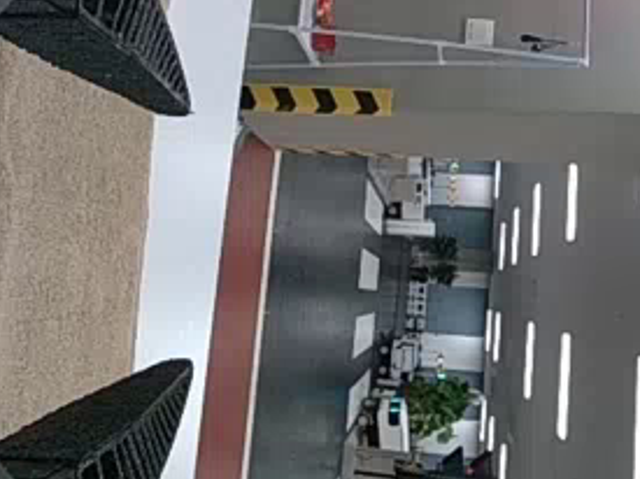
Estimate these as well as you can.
- I'd like the distance from the camera to the towel seen at (64, 238). (Unit: meters) Tell me briefly.
- It's 0.4 meters away.
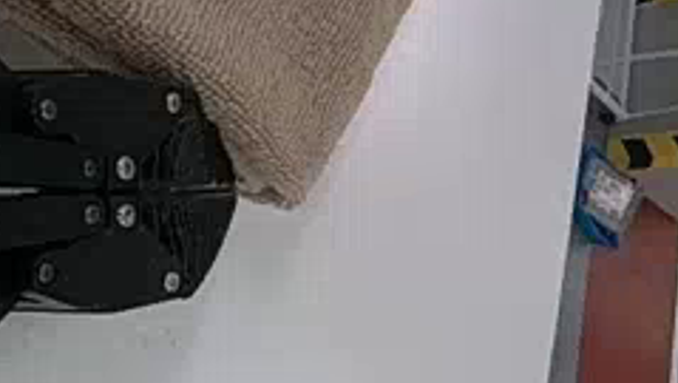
- I'd like the distance from the camera to the surface at (668, 310). (Unit: meters) Tell me briefly.
- It's 2.5 meters away.
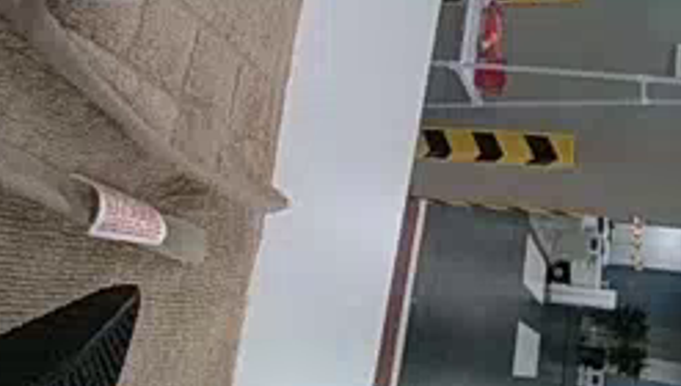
- I'd like the distance from the camera to the raised hem seen at (111, 100). (Unit: meters) Tell me briefly.
- It's 0.2 meters away.
